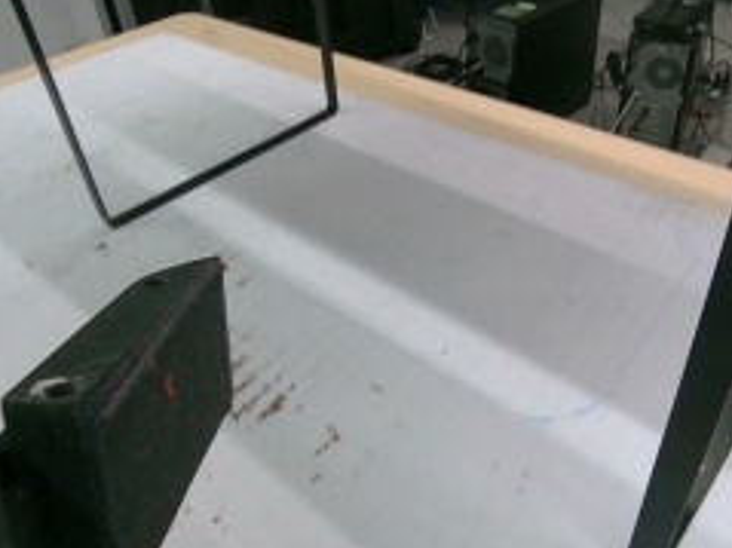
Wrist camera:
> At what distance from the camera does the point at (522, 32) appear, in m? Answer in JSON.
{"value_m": 1.524}
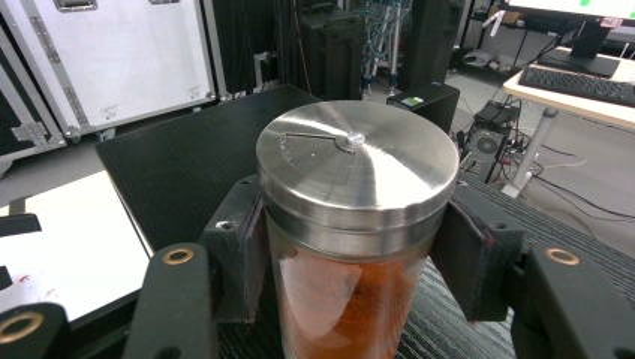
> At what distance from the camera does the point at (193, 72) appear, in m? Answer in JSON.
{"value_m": 1.973}
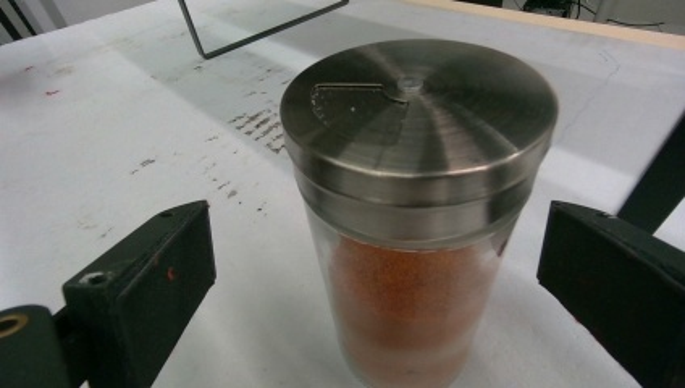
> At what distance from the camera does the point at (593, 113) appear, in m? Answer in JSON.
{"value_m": 0.219}
